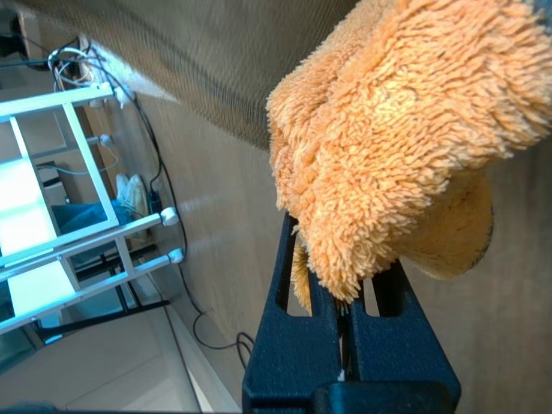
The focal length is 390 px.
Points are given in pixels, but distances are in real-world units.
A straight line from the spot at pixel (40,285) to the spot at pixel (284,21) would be 110.6cm long.
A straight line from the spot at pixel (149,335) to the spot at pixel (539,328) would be 213.2cm long.
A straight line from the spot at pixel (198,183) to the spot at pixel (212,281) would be 31.2cm long.
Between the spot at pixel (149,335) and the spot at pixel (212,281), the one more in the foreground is the spot at pixel (212,281).
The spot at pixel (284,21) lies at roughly 22.3cm from the camera.
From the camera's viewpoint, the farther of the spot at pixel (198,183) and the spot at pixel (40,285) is the spot at pixel (40,285).
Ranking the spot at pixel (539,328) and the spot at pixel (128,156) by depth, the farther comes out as the spot at pixel (128,156).
